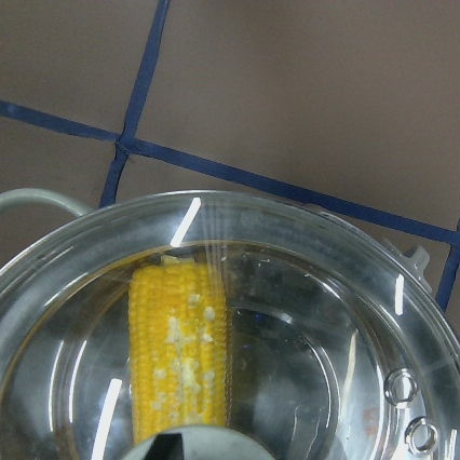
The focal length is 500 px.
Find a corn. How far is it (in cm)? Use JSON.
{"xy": [177, 305], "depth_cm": 22.9}
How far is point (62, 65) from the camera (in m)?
0.335
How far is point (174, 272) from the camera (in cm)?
22.8
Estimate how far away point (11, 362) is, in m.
0.221
